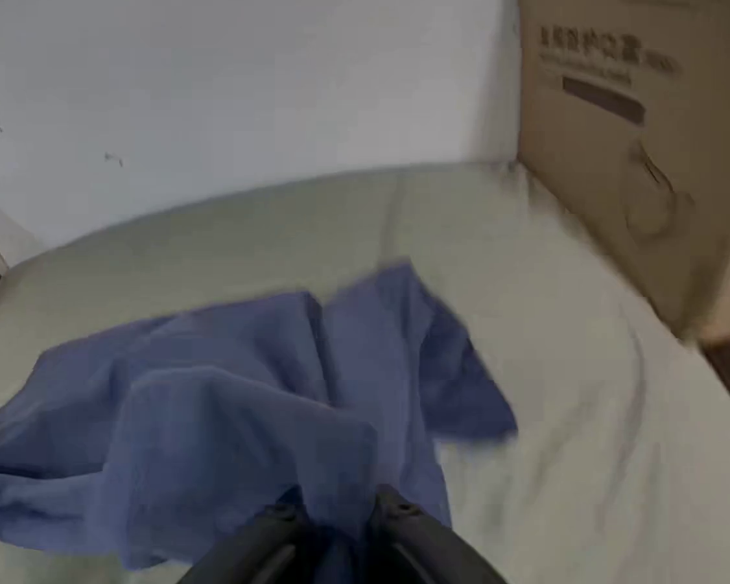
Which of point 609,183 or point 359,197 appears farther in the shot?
point 359,197

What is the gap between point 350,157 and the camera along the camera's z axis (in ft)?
2.567

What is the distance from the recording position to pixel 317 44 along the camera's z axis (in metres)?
0.626

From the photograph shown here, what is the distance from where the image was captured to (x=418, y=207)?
0.586 m

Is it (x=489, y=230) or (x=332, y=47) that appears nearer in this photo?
(x=489, y=230)

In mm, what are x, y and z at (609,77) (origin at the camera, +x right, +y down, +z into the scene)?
(347, -314, 397)

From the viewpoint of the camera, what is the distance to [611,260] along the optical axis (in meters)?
0.443

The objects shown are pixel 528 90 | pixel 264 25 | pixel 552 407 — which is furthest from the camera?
pixel 528 90

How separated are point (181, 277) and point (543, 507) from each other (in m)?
0.535

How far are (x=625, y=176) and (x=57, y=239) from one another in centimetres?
130.4

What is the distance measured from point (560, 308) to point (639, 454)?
18.2 centimetres

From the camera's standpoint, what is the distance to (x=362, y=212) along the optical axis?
0.594m

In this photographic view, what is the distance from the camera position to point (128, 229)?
0.723m

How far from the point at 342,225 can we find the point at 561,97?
456 mm

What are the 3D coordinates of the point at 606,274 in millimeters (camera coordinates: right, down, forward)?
(315, -31, 418)

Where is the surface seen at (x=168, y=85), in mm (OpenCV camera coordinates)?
(-401, -454, 635)

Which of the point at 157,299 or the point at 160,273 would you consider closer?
the point at 157,299

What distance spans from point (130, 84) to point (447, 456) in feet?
2.917

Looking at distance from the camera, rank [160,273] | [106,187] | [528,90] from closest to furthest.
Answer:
1. [160,273]
2. [528,90]
3. [106,187]

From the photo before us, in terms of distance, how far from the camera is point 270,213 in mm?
639

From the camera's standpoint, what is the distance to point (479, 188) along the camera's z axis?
633 mm

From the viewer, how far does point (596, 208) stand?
502 millimetres

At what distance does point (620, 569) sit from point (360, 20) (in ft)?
2.815
